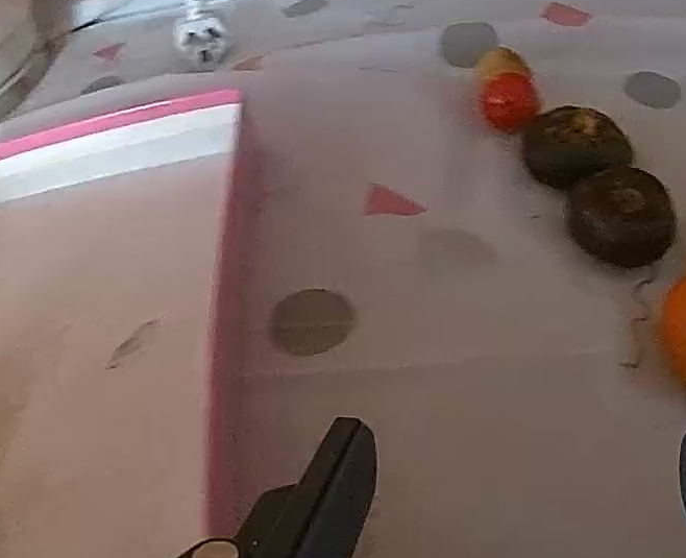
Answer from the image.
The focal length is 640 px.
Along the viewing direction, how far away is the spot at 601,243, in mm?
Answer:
Somewhere near 211 millimeters.
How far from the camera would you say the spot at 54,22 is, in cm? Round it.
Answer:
Close to 44 centimeters.
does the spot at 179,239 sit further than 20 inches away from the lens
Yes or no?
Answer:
No
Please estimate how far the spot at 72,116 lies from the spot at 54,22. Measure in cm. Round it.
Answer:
About 19 centimeters.
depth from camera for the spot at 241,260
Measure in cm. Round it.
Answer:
Its depth is about 24 centimeters.
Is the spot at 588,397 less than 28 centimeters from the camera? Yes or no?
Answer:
Yes
